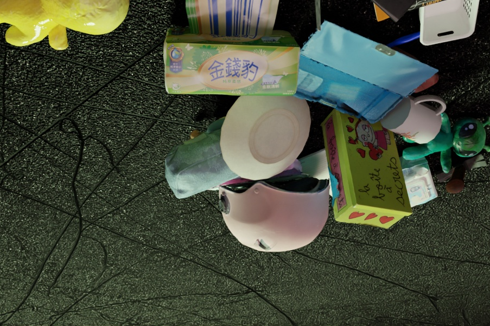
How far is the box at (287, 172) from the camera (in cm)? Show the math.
Endpoints: (209, 189), (302, 170)
Physical span ≈ 20.6 cm
Span in the image = √((302 - 209)² + (189 - 170)²) = 95 px
Focal length ≈ 500 px
Distance from the camera = focal length · physical span / span in the image = 500 · 20.6 / 95 = 108.4 cm
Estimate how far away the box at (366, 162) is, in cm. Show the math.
Endpoints: (357, 118), (372, 226)
Physical span ≈ 20.3 cm
Span in the image = √((372 - 357)² + (226 - 118)²) = 109 px
Distance from the camera = focal length · physical span / span in the image = 500 · 20.3 / 109 = 93.1 cm
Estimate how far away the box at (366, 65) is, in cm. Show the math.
Endpoints: (302, 46), (413, 92)
Physical span ≈ 20.3 cm
Span in the image = √((413 - 302)² + (92 - 46)²) = 120 px
Distance from the camera = focal length · physical span / span in the image = 500 · 20.3 / 120 = 84.6 cm
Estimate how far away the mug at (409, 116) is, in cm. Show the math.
Endpoints: (380, 121), (442, 121)
Physical span ≈ 11.5 cm
Span in the image = 442 - 380 = 62 px
Distance from the camera = focal length · physical span / span in the image = 500 · 11.5 / 62 = 92.7 cm
